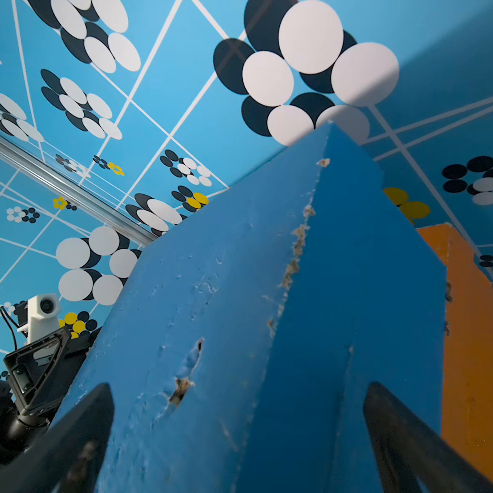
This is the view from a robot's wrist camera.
After going 2 cm forward, am I still short of the orange box located at (474, 427)? (yes/no)
=> yes
need to line up on the orange box located at (474, 427), how much each way
=> 13.6 cm to the right and 6.9 cm down.
